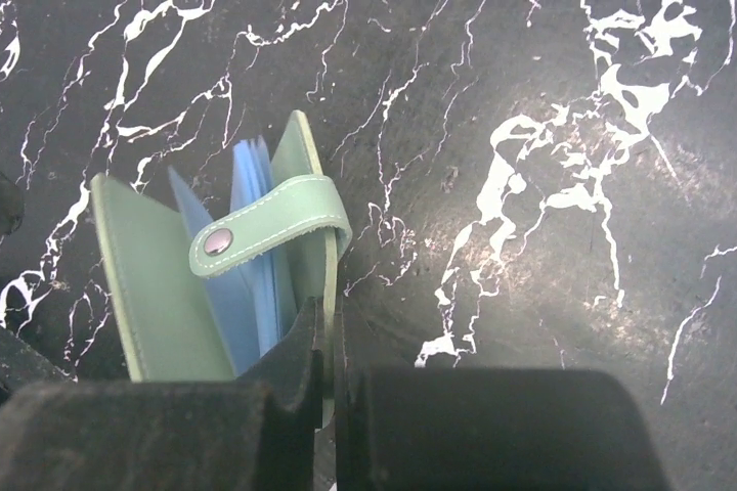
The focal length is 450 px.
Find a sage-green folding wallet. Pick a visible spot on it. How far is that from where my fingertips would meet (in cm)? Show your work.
Where the fingertips would meet: at (331, 307), depth ≈ 14.9 cm
Sage-green folding wallet: at (160, 266), depth ≈ 15.3 cm
Forward = object depth - fingertip depth = 15.3 - 14.9 = 0.4 cm
Right of the fingertips ≈ -5.9 cm
Down from the fingertips ≈ -1.3 cm
Distance = √(forward² + right² + down²) = √(0.4² + (-5.9)² + (-1.3)²) = 6.1 cm
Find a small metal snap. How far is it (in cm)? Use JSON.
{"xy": [220, 237], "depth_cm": 13.0}
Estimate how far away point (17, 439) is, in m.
0.031
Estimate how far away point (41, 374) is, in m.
0.233
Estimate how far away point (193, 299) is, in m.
0.158
